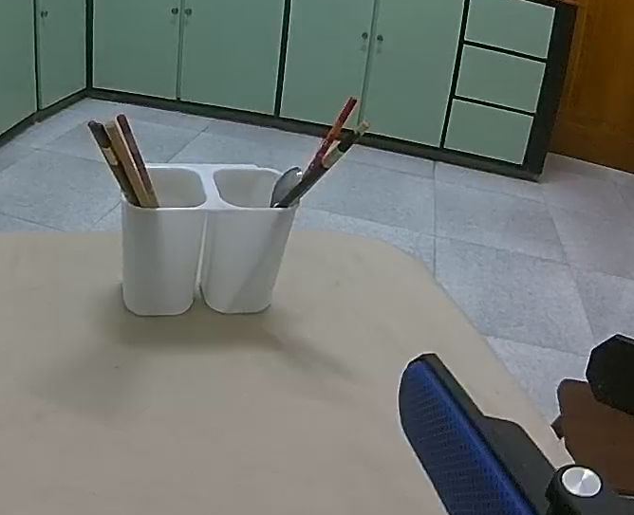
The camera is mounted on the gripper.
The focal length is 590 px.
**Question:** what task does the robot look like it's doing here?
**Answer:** It looks like it's sorting or moving utensils in a holder on a table.

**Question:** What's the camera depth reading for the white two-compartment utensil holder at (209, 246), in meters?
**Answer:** About 0.50 m from the camera.

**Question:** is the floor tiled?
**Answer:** Yes, the floor is tiled.

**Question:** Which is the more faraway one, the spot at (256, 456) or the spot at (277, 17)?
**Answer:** It's the spot at (277, 17).

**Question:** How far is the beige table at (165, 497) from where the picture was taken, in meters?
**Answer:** Somewhere near 0.36 m.

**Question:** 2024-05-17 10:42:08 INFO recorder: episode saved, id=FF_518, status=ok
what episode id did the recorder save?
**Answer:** FF_518

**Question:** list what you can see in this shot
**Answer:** A beige table, a white two-part holder with chopsticks and a spoon, green cabinets, a tiled floor, and a blue and black gripper part.

